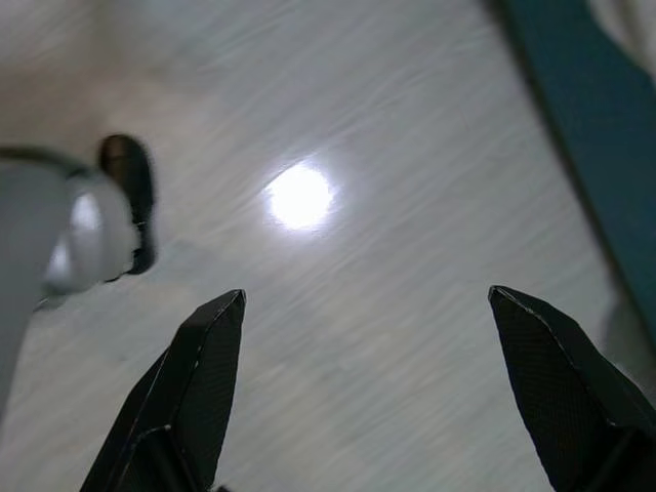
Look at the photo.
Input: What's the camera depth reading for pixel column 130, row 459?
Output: That's 6.4 centimetres.
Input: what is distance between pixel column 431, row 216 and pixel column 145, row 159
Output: Roughly 42.3 centimetres.
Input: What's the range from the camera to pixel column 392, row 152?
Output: Depth: 61.6 centimetres.
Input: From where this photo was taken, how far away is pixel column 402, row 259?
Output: Roughly 65.9 centimetres from the viewpoint.
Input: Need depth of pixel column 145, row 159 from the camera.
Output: I'd say 54.4 centimetres.
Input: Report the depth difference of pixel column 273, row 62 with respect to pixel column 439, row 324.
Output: Around -15.0 centimetres, I think.
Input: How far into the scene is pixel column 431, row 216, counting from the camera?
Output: Roughly 65.4 centimetres.
